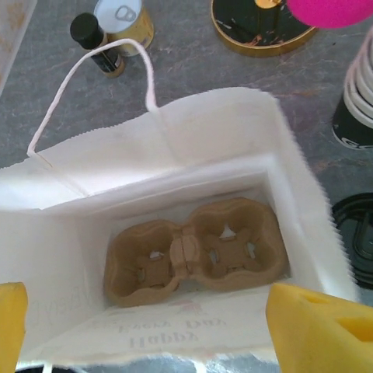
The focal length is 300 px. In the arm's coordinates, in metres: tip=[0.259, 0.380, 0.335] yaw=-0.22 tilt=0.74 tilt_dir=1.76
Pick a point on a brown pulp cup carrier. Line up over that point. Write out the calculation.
Brown pulp cup carrier: pixel (194, 252)
Going straight down, the gripper lands at: (231, 261)
Error right in the picture ≈ -0.036 m
Error up in the picture ≈ 0.011 m
Picture right, in the arm's axes = (cos(yaw), sin(yaw)) = (cos(-0.22), sin(-0.22)) = (0.976, -0.218)
Picture up, in the arm's axes = (-sin(yaw), cos(yaw)) = (0.218, 0.976)
Move = error right * picture right + error up * picture up = -0.036 * (0.976, -0.218) + 0.011 * (0.218, 0.976) = (-0.033, 0.019) m
New position = tip + move = (0.259, 0.380) + (-0.033, 0.019) = (0.226, 0.399) m
Distance to move = sqrt((-0.033)^2 + 0.019^2) = 0.038 m
Lined up before moving (within 0.02 m)? 0.038 >= 0.02, so no
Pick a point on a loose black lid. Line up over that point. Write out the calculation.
Loose black lid: pixel (365, 229)
Going straight down, the gripper lands at: (231, 261)
Error right in the picture ≈ 0.134 m
Error up in the picture ≈ 0.033 m
Picture right, in the arm's axes = (cos(yaw), sin(yaw)) = (cos(-0.22), sin(-0.22)) = (0.976, -0.218)
Picture up, in the arm's axes = (-sin(yaw), cos(yaw)) = (0.218, 0.976)
Move = error right * picture right + error up * picture up = 0.134 * (0.976, -0.218) + 0.033 * (0.218, 0.976) = (0.138, 0.003) m
New position = tip + move = (0.259, 0.380) + (0.138, 0.003) = (0.397, 0.383) m
Distance to move = sqrt(0.138^2 + 0.003^2) = 0.138 m
Lined up before moving (within 0.02 m)? 0.138 >= 0.02, so no
